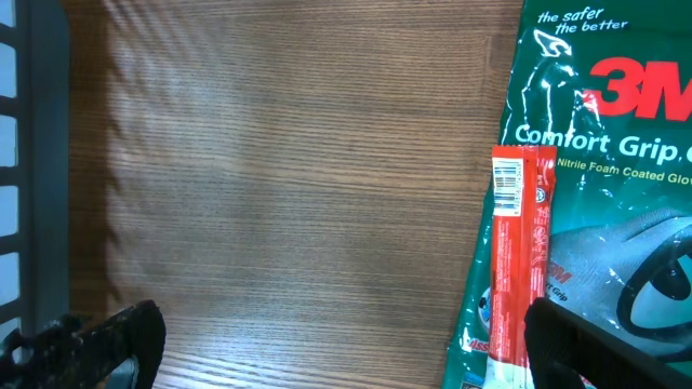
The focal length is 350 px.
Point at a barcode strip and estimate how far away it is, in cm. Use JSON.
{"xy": [508, 166], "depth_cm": 19.3}
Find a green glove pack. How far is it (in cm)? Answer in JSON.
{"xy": [599, 93], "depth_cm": 18.1}
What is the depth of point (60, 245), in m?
0.231
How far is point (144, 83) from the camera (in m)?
0.229
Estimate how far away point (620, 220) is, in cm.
18.1
